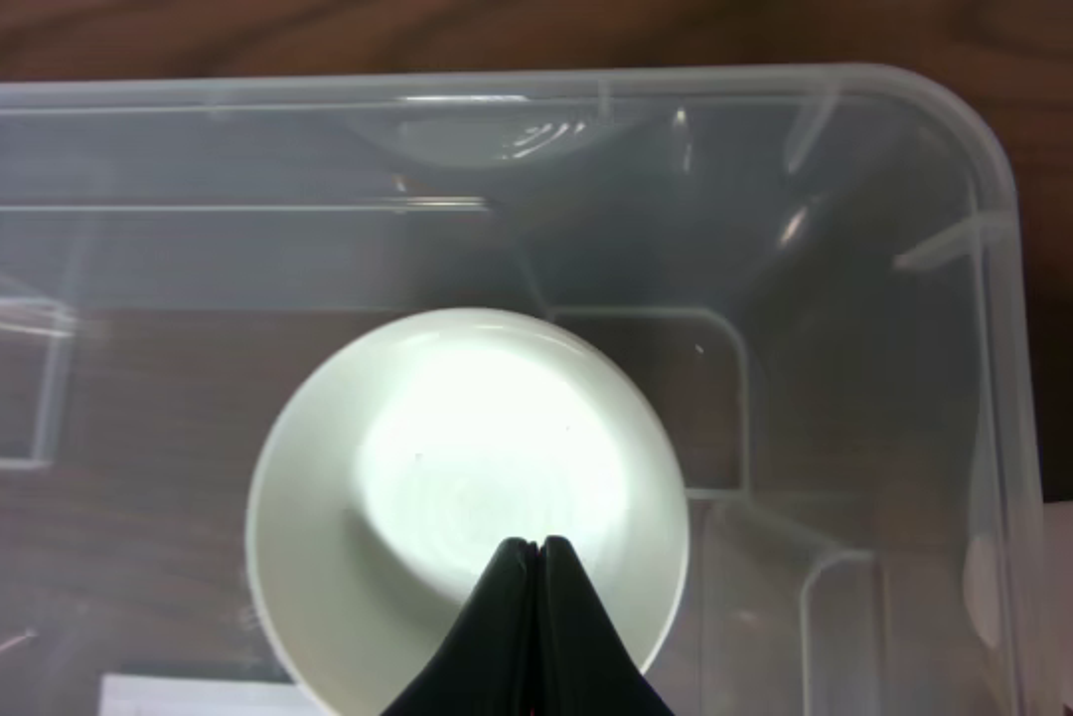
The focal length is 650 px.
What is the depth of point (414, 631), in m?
0.20
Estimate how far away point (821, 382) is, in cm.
24.3
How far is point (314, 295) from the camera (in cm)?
24.7
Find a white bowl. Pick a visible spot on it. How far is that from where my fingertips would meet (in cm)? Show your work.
Where the fingertips would meet: pixel (527, 592), depth ≈ 9.5 cm
White bowl: pixel (390, 436), depth ≈ 20.1 cm
Forward = object depth − fingertip depth = 20.1 − 9.5 = 10.6 cm
Right of the fingertips ≈ -4.3 cm
Down from the fingertips ≈ -1.0 cm
Total distance = √(forward² + right² + down²) = √(10.6² + (-4.3)² + (-1.0)²) = 11.5 cm
